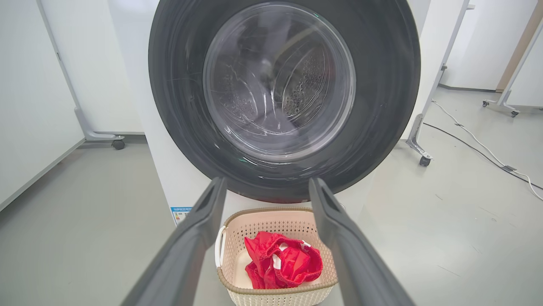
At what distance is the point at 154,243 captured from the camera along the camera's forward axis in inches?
24.10

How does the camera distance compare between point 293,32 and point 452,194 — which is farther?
point 452,194

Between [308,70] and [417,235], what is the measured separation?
64.0 cm

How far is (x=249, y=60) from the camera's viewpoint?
43.0cm

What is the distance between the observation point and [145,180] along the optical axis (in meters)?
0.864

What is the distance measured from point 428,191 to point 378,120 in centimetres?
74.5

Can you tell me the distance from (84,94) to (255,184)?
3.657 ft

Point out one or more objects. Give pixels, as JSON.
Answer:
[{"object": "cable", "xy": [478, 142]}]

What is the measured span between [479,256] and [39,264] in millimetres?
1260

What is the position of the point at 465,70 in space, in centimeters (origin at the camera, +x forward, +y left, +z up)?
(250.4, -240.7, 97.1)

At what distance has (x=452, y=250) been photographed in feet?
2.042

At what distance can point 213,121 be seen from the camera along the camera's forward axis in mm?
462

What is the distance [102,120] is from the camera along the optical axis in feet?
3.536

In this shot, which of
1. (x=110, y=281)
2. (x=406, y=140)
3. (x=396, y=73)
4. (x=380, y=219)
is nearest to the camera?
(x=396, y=73)

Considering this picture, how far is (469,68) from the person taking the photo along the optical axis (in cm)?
248.2

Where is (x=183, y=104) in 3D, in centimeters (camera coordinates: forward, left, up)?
(41.2, 17.0, 8.7)

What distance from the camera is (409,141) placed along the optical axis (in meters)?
1.142

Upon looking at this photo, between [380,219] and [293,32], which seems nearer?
[293,32]
